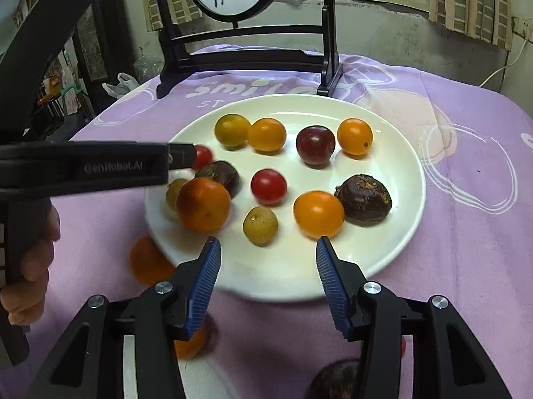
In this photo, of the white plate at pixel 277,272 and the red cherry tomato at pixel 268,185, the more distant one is the red cherry tomato.
